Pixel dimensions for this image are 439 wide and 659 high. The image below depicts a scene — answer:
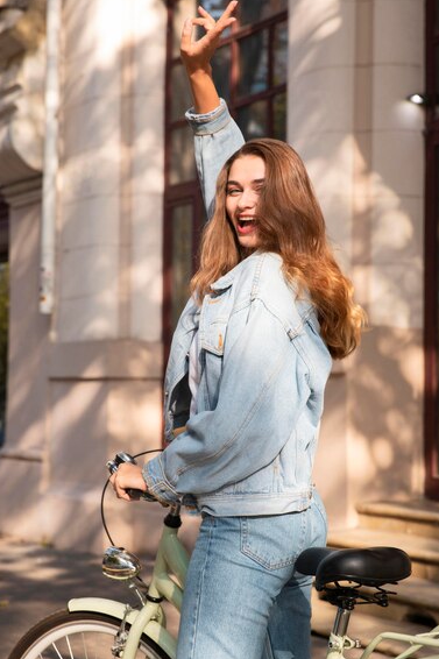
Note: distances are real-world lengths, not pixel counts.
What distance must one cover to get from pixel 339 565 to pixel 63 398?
7192 mm

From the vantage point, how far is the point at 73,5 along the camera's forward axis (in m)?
9.52

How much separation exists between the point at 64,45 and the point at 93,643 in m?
7.48

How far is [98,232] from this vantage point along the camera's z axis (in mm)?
9029

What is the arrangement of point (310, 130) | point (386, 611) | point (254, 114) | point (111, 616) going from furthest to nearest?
point (254, 114) → point (310, 130) → point (386, 611) → point (111, 616)

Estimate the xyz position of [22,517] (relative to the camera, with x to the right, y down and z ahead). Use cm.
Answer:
(-165, 157, 980)

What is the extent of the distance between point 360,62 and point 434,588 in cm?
312

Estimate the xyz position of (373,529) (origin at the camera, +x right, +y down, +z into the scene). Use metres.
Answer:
(0.86, 1.12, 6.57)

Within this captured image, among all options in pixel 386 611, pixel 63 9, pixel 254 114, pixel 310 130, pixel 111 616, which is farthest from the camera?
pixel 63 9

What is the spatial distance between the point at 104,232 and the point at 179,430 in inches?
255

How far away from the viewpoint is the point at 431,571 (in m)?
5.88

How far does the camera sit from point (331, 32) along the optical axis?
6.88 m

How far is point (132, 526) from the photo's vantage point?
852 centimetres

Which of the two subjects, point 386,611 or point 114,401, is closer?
point 386,611

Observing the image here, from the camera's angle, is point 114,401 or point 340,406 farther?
point 114,401

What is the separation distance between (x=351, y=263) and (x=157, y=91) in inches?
125

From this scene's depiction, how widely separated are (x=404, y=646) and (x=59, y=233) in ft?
17.9

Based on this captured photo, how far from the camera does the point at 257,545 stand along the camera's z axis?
2.46m

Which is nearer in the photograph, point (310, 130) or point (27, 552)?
point (310, 130)

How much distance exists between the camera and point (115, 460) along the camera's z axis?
273 centimetres

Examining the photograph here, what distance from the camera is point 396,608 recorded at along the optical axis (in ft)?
18.7

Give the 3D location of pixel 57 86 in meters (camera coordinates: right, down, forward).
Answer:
(-1.34, -2.01, 9.66)

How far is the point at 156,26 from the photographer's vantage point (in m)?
9.23
